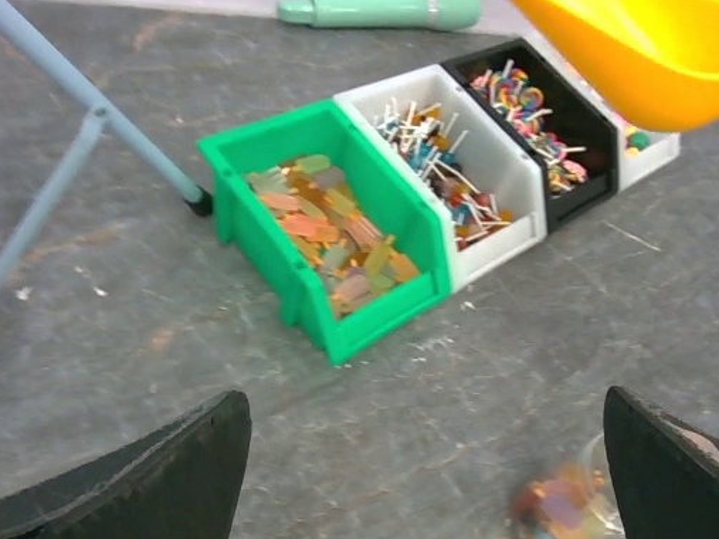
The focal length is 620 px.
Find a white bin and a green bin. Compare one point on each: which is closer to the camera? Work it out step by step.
White bin: at (499, 168), depth ≈ 54.7 cm
Green bin: at (311, 129), depth ≈ 48.9 cm
Depths: 48.9 < 54.7
Closer to the camera: green bin
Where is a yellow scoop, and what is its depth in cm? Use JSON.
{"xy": [684, 56], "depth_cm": 22.4}
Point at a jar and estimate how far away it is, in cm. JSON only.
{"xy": [566, 519], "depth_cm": 40.6}
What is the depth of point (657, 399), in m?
0.54
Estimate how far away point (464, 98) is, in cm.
54.3
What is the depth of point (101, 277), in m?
0.44
